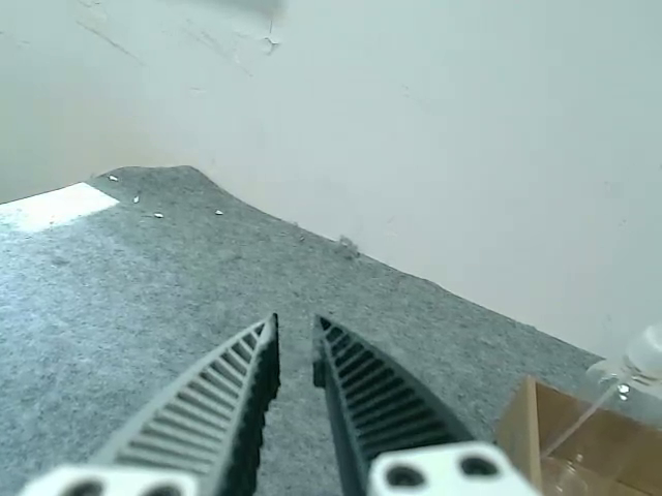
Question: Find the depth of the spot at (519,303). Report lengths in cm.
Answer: 52.0 cm

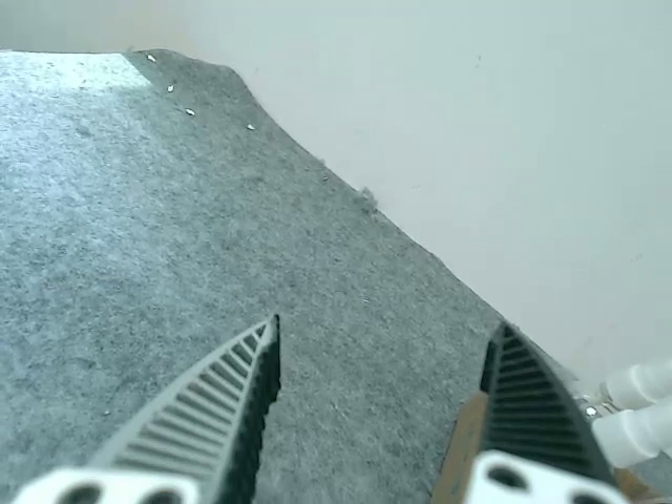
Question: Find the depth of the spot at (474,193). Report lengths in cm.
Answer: 42.5 cm

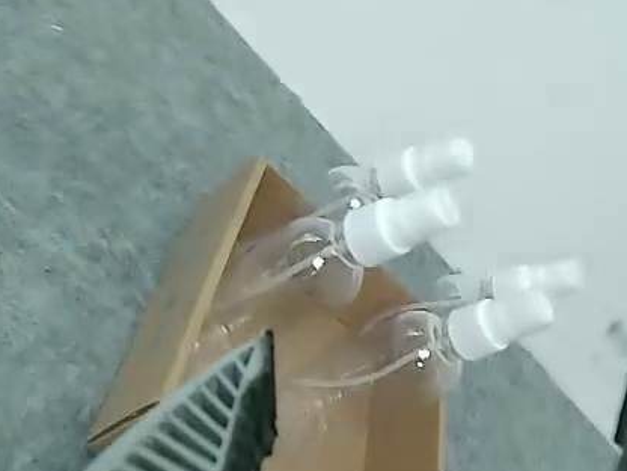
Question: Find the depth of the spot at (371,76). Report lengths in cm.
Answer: 52.9 cm

